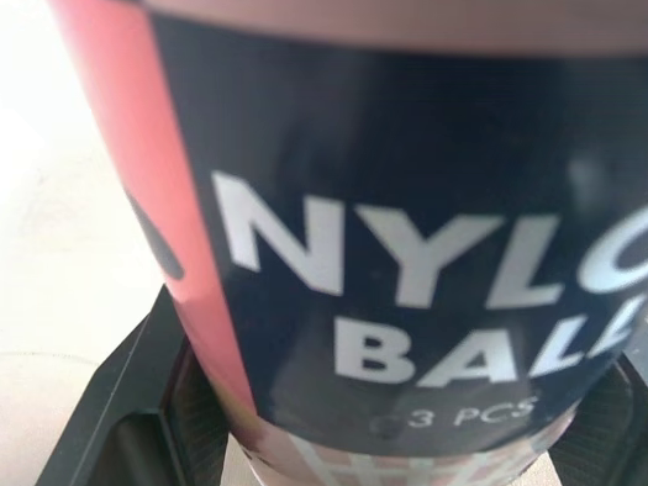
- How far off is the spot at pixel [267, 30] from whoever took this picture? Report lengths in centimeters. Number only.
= 3.6
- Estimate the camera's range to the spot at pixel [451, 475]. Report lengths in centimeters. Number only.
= 6.0
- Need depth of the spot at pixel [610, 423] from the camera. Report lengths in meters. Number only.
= 0.061
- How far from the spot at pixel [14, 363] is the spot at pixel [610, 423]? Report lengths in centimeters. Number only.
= 12.3
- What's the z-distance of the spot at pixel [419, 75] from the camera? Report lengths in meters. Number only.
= 0.035
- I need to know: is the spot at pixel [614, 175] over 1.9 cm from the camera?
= yes
